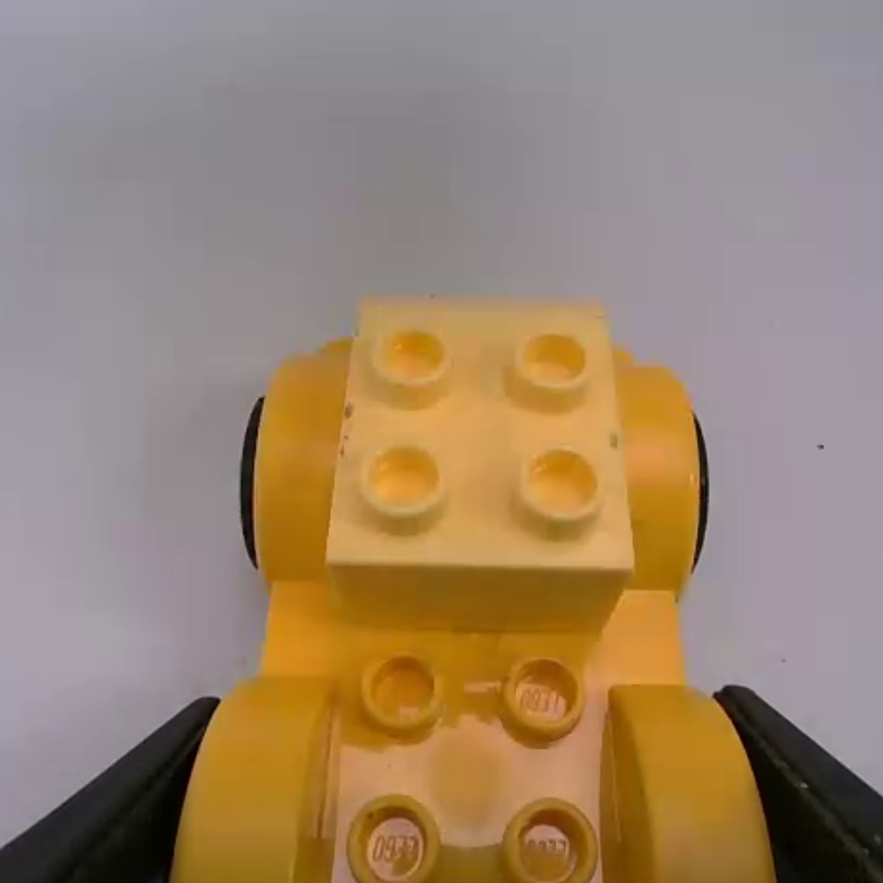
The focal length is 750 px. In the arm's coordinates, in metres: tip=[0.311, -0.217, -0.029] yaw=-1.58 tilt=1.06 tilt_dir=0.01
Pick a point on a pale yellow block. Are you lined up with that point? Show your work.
Pale yellow block: at (478, 440)
Going straight down, the gripper lands at: (469, 736)
Gap right in the picture ≈ 0.002 m
Gap up in the picture ≈ 0.025 m
Picture right, in the arm's axes = (cos(yaw), sin(yaw)) = (cos(-1.58), sin(-1.58)) = (-0.009, -1.000)
Picture up, in the arm's axes = (-sin(yaw), cos(yaw)) = (1.000, -0.009)
Move = gap right × picture right + gap up × picture up = 0.002 × (-0.009, -1.000) + 0.025 × (1.000, -0.009) = (0.025, -0.002) m
Goal = tip + move = (0.311, -0.217) + (0.025, -0.002) = (0.336, -0.219) m
Distance to move = √(0.025² + (-0.002)²) = 0.025 m
Lined up (within 0.02 m)? 0.025 ≥ 0.02, so no
